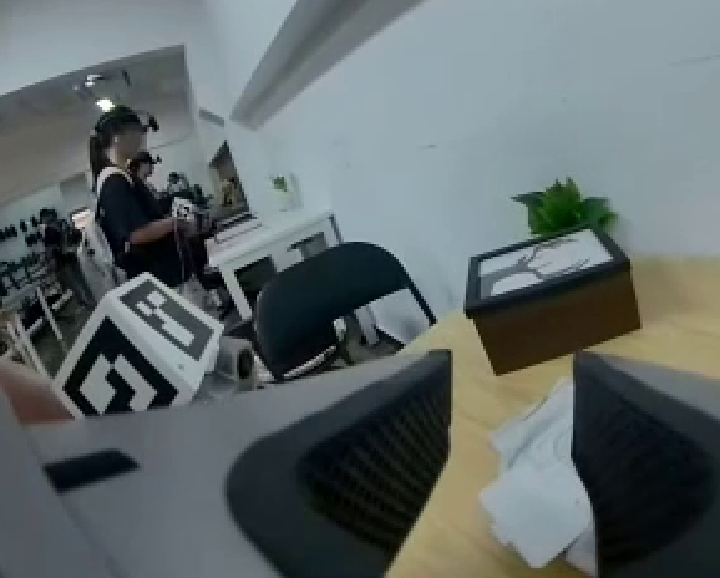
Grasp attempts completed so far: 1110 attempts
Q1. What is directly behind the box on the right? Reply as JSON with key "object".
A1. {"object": "green leafy plant"}

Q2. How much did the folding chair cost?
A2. I can't tell the chair's price from a photo.

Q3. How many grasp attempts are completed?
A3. So far, 1110 grasp attempts have been completed.

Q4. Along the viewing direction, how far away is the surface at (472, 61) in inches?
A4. Its depth is about 26.0 inches.

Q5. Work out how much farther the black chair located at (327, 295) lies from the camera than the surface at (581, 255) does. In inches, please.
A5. Close to 27.9 inches.

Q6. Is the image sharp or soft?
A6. Soft and slightly blurry

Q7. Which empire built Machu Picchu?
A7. The Inca Empire

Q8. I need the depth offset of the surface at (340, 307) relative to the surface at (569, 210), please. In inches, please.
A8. It's 21.9 inches farther away.

